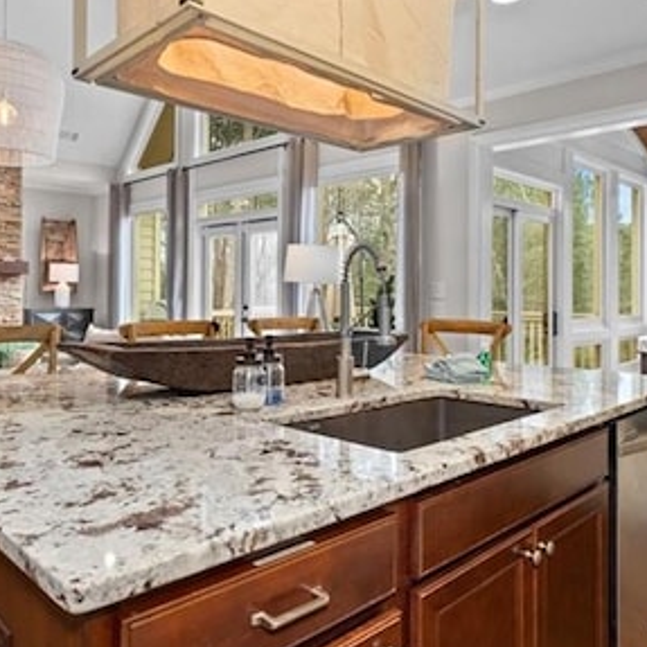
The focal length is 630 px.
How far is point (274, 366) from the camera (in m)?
1.638
